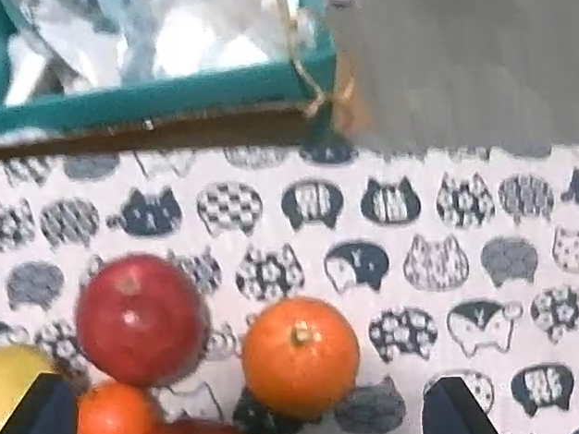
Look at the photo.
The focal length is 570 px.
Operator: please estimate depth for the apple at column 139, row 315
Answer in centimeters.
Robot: Its depth is about 27.8 centimeters.
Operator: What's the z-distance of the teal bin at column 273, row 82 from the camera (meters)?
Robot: Close to 0.487 meters.
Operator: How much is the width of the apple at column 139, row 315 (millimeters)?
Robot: Maybe 67 millimeters.
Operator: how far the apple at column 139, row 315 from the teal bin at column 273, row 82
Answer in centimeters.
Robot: About 28.3 centimeters.
